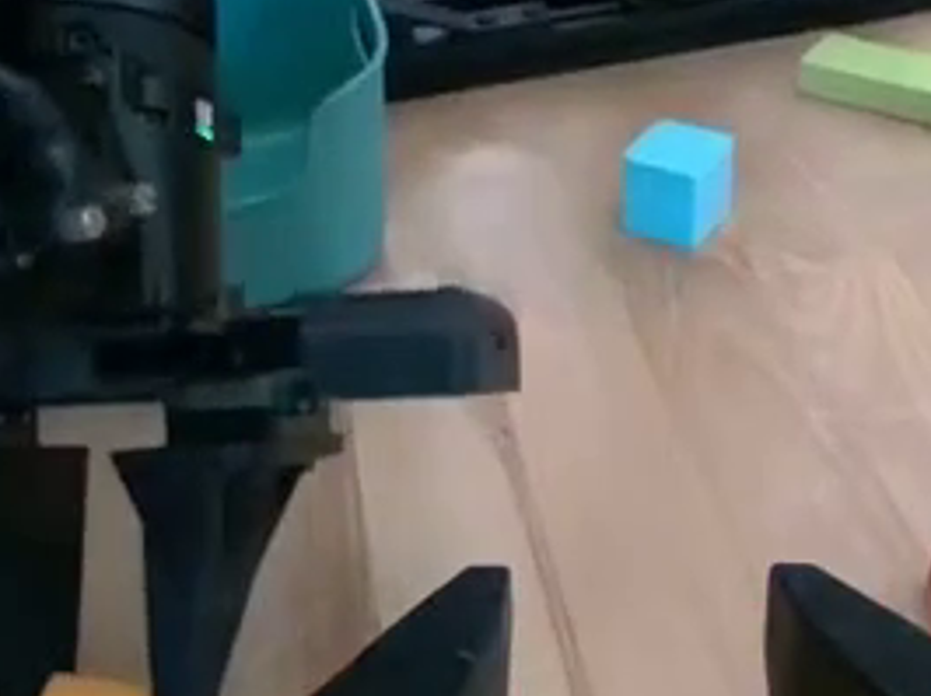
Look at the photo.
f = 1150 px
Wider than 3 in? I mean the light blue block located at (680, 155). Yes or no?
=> No
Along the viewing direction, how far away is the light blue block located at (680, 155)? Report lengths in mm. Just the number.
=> 384
